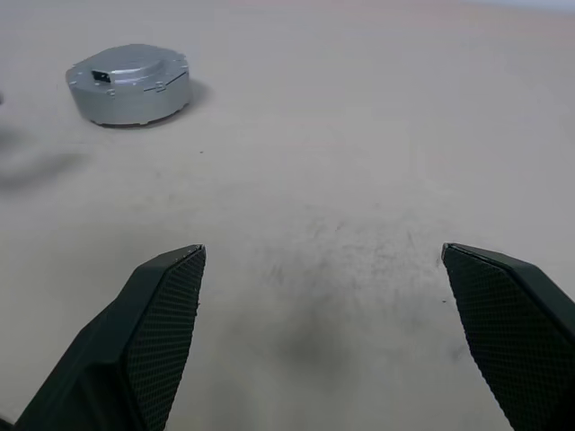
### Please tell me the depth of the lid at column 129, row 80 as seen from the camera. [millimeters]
249 mm

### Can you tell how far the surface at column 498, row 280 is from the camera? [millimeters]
77 mm

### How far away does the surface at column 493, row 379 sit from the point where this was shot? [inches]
3.1 in

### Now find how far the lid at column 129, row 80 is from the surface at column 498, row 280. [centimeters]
25.7 cm

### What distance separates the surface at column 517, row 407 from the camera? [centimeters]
7.0 cm

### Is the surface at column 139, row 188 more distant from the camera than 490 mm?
No

